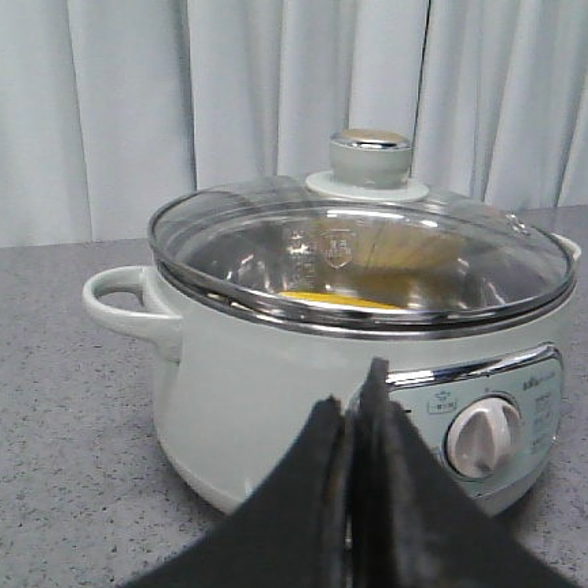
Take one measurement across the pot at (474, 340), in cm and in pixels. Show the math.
Real size ~ 23.3 cm
Opposite edges: (92, 318), (567, 323)
Size in the image = sqrt((567 - 92)**2 + (323 - 318)**2) = 475 px
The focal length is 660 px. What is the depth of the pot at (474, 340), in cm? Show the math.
Distance = focal length * real size / size in the image = 660 * 23.3 / 475 = 32.4 cm
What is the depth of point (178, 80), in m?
0.729
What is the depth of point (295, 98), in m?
0.792
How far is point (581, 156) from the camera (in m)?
1.002
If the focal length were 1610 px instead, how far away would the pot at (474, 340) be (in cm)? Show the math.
Distance = focal length * real size / size in the image = 1610 * 23.3 / 475 = 79.0 cm
